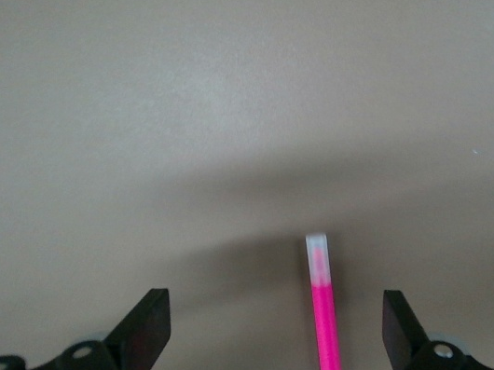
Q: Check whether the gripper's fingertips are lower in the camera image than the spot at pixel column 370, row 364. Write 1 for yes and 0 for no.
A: 0
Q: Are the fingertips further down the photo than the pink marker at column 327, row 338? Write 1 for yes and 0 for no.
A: 0
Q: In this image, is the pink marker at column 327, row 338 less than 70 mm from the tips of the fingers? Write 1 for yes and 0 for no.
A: 0
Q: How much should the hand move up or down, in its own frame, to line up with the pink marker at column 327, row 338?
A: down by 77 mm
